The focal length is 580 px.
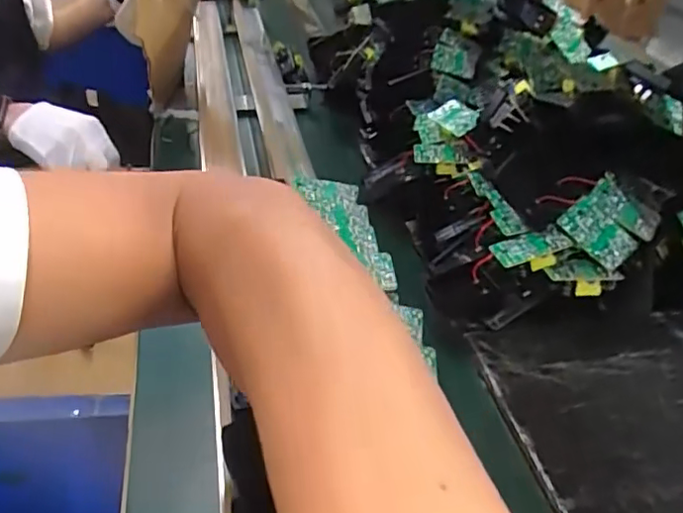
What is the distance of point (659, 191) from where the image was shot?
57.9cm

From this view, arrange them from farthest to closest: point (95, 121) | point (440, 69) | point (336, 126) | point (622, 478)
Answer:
point (336, 126) > point (440, 69) > point (95, 121) > point (622, 478)

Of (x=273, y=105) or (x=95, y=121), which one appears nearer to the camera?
(x=95, y=121)

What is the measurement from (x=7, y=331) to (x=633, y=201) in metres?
0.529

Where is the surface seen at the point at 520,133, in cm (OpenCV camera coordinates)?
(18.7, -13.1, 62.3)

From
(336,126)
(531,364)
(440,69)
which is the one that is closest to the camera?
(531,364)

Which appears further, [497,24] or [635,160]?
[497,24]

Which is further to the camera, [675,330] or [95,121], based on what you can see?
[95,121]

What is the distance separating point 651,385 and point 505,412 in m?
0.132

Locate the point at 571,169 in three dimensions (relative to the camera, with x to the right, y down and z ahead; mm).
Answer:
(218, -83, 568)

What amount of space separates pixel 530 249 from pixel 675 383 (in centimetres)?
15.8

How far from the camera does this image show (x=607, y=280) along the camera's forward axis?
0.525 meters

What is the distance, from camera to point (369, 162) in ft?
2.432

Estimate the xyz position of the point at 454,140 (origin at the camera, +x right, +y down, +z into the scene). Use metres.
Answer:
(0.125, -0.130, 0.651)

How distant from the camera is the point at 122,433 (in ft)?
1.622

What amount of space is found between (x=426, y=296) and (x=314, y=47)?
54.3cm

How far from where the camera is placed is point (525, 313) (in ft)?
1.780

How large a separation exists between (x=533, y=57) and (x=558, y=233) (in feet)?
1.342

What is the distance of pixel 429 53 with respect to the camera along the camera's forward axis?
80.7 centimetres

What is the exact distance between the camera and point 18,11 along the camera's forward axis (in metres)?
0.759

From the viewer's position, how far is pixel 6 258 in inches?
7.09

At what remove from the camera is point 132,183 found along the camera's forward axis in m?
0.249

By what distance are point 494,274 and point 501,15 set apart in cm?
45.6
